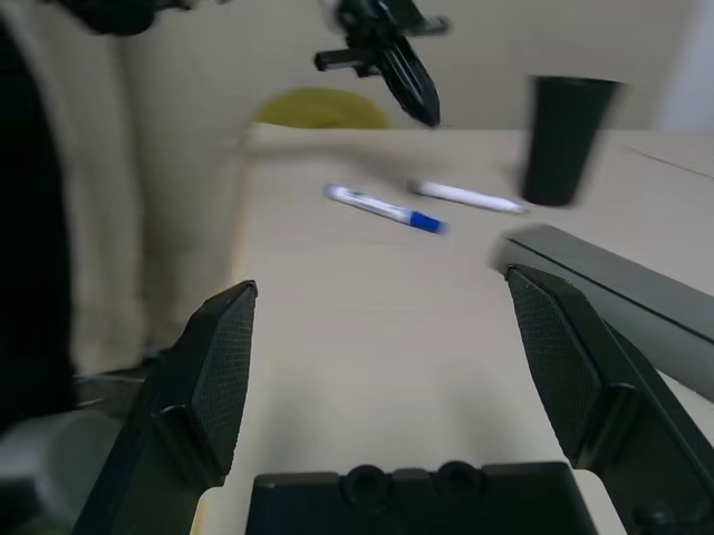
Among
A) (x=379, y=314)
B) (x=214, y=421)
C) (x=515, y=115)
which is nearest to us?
(x=214, y=421)

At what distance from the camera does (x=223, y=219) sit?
1.046 meters

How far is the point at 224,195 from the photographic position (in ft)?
3.344

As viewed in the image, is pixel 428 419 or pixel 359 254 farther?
pixel 359 254

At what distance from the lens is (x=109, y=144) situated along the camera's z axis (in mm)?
828

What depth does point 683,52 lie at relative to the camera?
41.36 inches

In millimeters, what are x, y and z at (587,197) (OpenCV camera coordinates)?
(253, -75, 466)

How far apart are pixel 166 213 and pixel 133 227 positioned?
0.300 ft

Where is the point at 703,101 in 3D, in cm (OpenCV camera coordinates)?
(88.4, -41.7, 109.0)

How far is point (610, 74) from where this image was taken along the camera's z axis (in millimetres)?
1039

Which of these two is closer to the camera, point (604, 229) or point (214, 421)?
point (214, 421)

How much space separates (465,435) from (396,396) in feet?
0.113

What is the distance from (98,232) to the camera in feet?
3.005

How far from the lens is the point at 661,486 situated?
71 millimetres

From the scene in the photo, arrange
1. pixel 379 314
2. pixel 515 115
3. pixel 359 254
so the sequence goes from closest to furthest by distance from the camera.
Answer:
1. pixel 379 314
2. pixel 359 254
3. pixel 515 115

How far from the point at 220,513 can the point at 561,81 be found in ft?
1.322

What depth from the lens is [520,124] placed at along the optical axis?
1.056m

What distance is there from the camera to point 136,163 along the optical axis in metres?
0.941

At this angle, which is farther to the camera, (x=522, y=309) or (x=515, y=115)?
(x=515, y=115)

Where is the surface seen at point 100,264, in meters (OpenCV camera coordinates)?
(-0.553, -0.006, 0.959)

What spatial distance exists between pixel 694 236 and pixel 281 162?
421 millimetres

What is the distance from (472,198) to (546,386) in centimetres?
35.1

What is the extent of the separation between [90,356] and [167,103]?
651 mm
